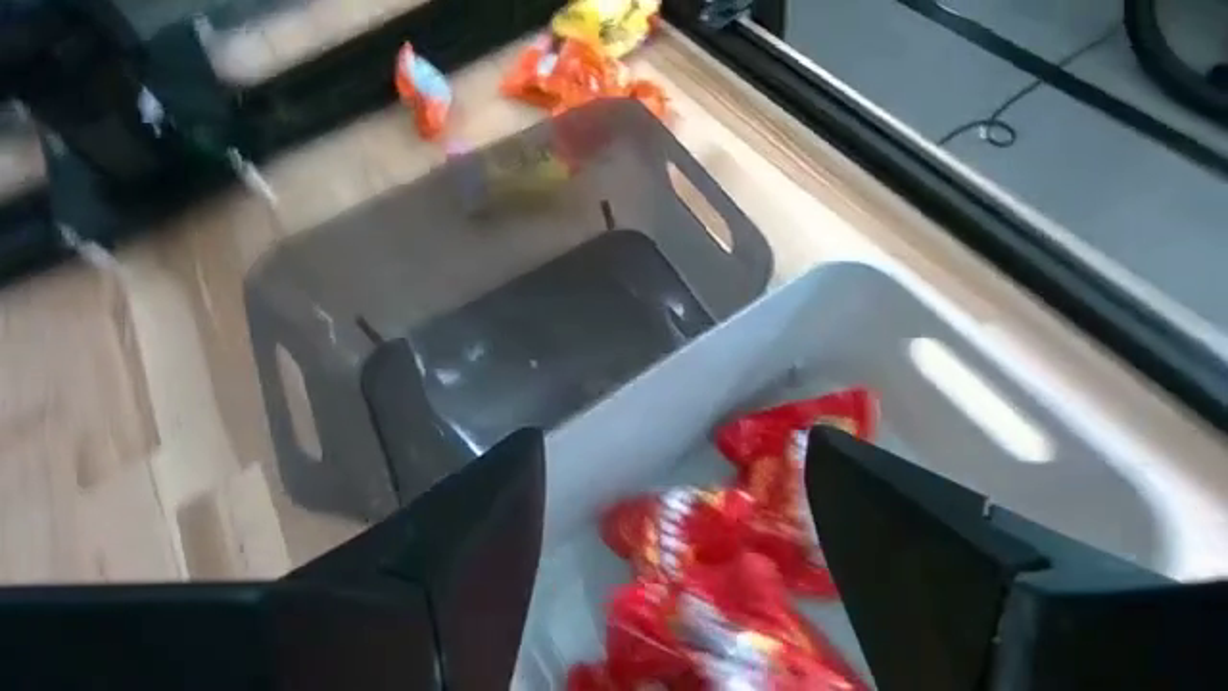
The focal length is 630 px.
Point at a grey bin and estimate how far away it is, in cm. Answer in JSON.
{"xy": [463, 309], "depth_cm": 34.2}
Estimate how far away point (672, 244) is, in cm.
33.1
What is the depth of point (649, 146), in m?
0.30
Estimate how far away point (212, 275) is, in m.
0.39
